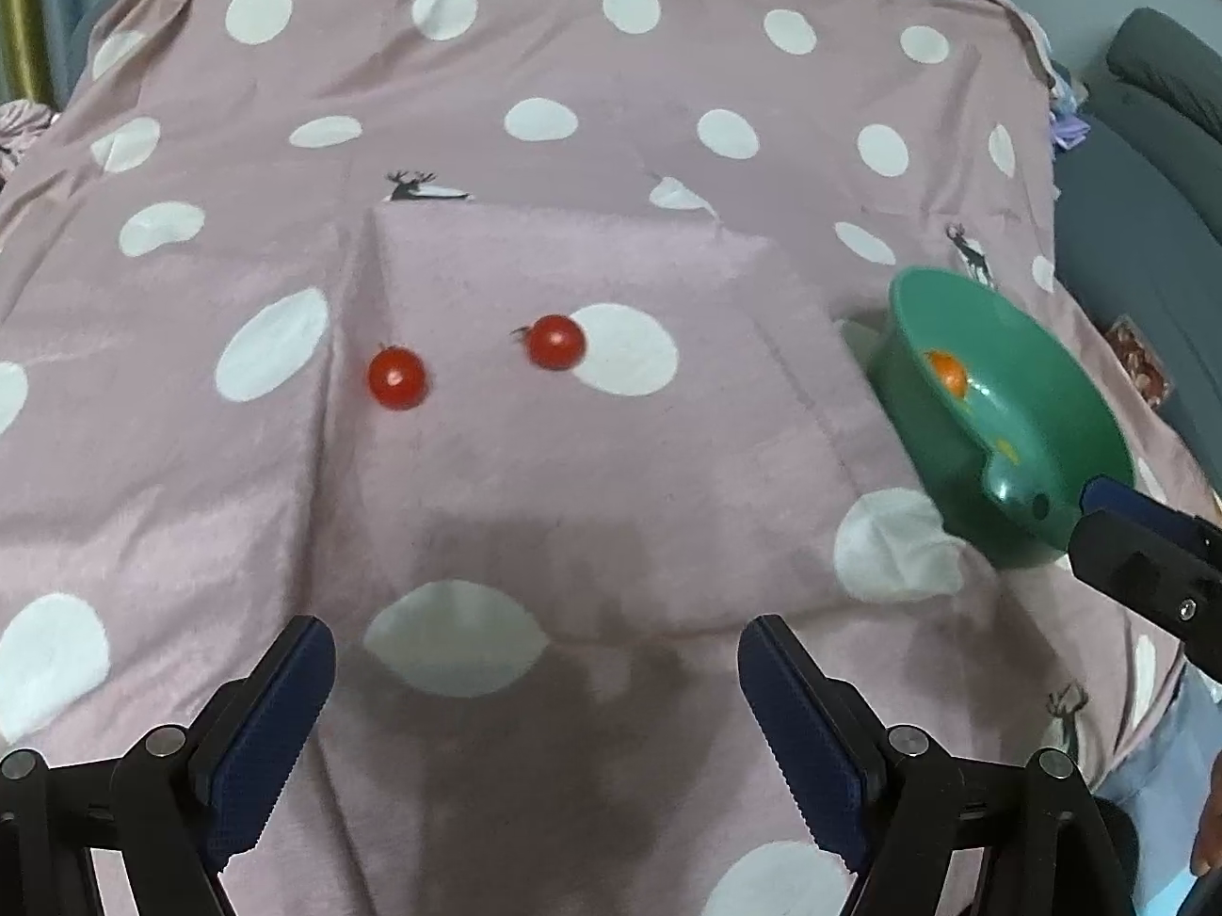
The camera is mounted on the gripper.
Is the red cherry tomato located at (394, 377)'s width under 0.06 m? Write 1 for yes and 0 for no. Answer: 1
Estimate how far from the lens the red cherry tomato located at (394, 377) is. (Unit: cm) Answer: Roughly 25.5 cm
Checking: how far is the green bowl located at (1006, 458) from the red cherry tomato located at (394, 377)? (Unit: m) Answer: Roughly 0.280 m
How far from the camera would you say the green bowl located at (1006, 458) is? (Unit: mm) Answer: Roughly 195 mm
